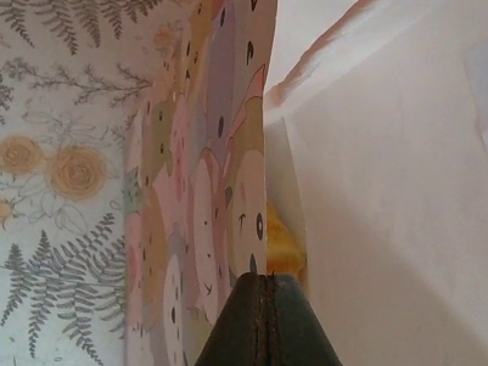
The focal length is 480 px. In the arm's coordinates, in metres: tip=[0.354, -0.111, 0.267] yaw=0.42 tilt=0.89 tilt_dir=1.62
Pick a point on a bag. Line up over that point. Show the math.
Bag: at (443, 169)
Going straight down, the gripper lands at: (108, 302)
Offset right in the picture ≈ 0.127 m
Offset up in the picture ≈ 0.059 m
Picture right, in the arm's axes = (cos(yaw), sin(yaw)) = (cos(0.42), sin(0.42)) = (0.913, 0.408)
Picture up, in the arm's axes = (-sin(yaw), cos(yaw)) = (-0.408, 0.913)
Move = offset right × picture right + offset up × picture up = 0.127 × (0.913, 0.408) + 0.059 × (-0.408, 0.913) = (0.092, 0.106) m
Goal = tip + move = (0.354, -0.111) + (0.092, 0.106) = (0.446, -0.005) m
Distance to move = √(0.092² + 0.106²) = 0.140 m
Already lined up (within 0.02 m)? 0.140 ≥ 0.02, so no
